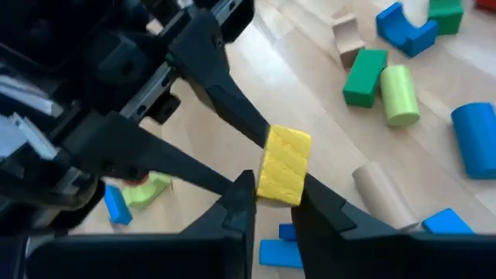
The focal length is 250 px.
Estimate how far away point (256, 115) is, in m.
0.124
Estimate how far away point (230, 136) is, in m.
0.366
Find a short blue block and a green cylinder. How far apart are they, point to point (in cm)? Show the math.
Short blue block: at (412, 39), depth ≈ 26.9 cm
Green cylinder: at (397, 81), depth ≈ 25.7 cm
Difference across the image ≈ 5.5 cm
Depth difference = 26.9 - 25.7 = 1.2 cm
Total distance = √(difference across the image² + depth difference²) = √(5.5² + 1.2²) = 5.6 cm
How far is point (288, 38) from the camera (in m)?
0.399
